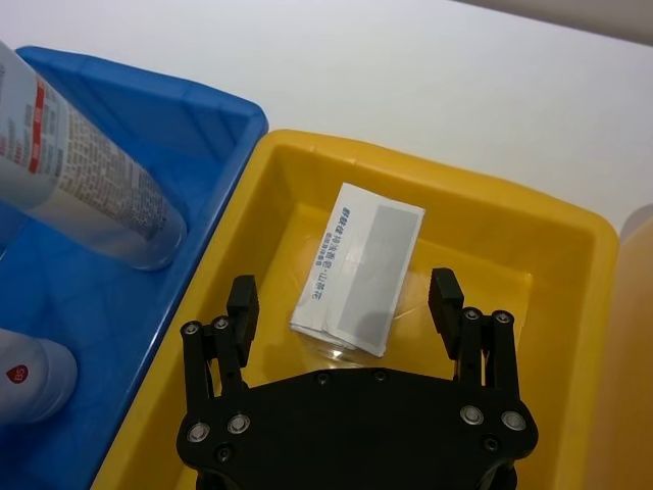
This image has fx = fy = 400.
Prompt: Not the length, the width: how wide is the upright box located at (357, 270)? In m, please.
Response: 0.031 metres.

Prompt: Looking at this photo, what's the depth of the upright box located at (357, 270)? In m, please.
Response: 0.134 metres.

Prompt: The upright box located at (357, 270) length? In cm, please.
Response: 5.4 centimetres.

